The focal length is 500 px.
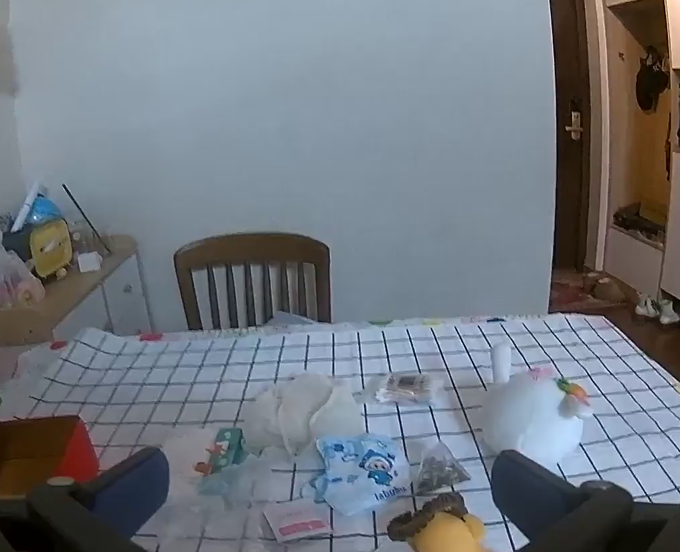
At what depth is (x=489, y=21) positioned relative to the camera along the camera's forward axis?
1.286 meters

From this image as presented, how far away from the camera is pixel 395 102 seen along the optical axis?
1.348 m

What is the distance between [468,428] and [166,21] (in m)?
1.311

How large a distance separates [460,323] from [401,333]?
0.103 metres

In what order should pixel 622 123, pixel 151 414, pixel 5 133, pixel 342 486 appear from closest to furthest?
pixel 342 486, pixel 151 414, pixel 5 133, pixel 622 123

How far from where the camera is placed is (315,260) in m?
1.296

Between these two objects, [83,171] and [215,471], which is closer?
[215,471]

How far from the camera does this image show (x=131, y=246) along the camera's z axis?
1.364 meters

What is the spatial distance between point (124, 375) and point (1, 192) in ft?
2.956

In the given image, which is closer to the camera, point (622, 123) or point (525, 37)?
point (525, 37)

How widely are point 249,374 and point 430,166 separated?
953 millimetres

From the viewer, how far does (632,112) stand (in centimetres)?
276.9

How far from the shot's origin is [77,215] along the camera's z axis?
1316 mm

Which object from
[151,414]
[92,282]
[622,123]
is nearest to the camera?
[151,414]

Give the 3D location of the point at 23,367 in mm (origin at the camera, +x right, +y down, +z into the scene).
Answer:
(-530, 137, 702)

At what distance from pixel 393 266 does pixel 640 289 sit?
6.697 feet

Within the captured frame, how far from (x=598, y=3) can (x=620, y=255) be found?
1673 mm

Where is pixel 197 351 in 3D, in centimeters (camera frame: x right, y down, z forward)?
(-22.0, 11.4, 74.0)

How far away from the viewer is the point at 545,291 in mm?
1555

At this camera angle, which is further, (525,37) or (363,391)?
(525,37)

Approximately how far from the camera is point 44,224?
1.106 metres

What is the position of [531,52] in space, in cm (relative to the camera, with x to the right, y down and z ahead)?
(56.8, -68.9, 131.9)

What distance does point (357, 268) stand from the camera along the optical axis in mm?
1485
